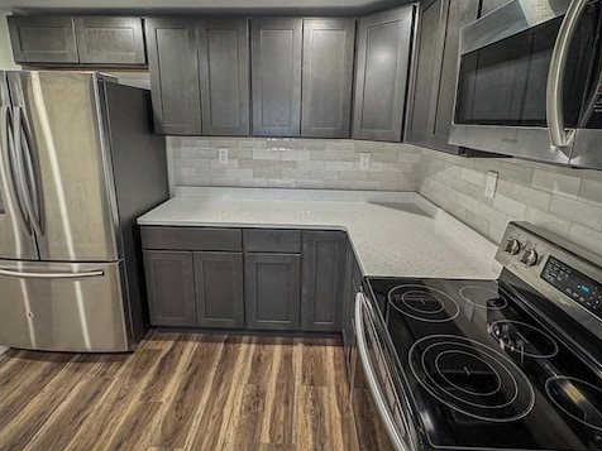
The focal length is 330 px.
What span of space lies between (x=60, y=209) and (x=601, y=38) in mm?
2356

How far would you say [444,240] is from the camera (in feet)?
6.23

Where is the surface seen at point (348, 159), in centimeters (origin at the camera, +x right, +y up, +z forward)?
(37, 53, 260)

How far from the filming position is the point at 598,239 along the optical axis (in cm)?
103

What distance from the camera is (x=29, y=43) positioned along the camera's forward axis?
2125 mm

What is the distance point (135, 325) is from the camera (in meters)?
2.28

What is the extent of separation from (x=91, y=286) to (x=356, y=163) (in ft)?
6.60

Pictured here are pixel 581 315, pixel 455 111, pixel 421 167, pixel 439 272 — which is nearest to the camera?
pixel 581 315

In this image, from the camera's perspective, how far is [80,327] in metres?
2.14

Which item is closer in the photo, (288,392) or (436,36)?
(436,36)

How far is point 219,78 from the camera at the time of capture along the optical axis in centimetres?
217

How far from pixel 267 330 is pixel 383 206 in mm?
1253

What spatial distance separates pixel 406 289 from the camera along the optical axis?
1328mm

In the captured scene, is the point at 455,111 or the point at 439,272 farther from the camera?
the point at 439,272

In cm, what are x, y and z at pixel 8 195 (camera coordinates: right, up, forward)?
(-167, 18, 183)

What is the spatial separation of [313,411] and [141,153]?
190cm

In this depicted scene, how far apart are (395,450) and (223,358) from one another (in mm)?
1646

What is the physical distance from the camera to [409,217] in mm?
2289

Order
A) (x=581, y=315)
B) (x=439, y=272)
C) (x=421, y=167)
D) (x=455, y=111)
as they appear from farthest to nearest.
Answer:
(x=421, y=167)
(x=439, y=272)
(x=455, y=111)
(x=581, y=315)

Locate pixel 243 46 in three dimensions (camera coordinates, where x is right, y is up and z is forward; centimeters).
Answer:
(-39, 120, 211)

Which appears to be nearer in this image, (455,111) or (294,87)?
(455,111)

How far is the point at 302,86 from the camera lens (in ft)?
7.17

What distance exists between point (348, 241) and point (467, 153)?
0.92 m
